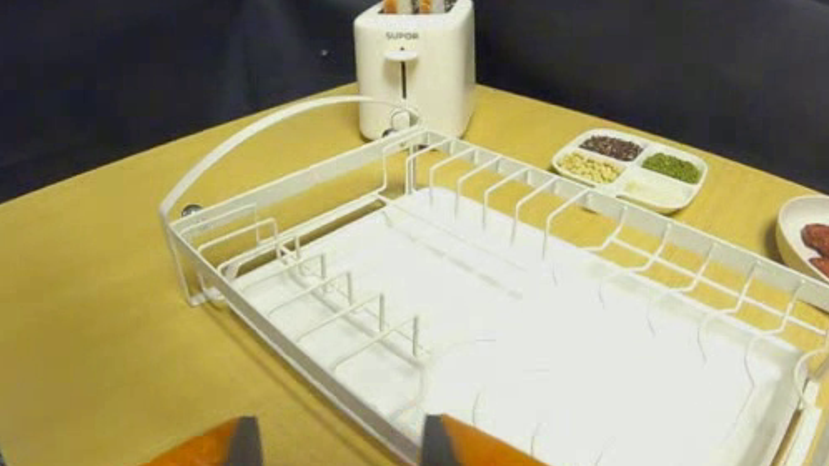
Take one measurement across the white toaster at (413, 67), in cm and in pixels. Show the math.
Actual span ≈ 12.6 cm
Edge pixels: (357, 70), (475, 65)
Span in pixels = √((475 - 357)² + (70 - 65)²) = 118 px
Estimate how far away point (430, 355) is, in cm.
32.1
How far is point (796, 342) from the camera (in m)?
0.273
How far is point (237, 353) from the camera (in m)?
0.342
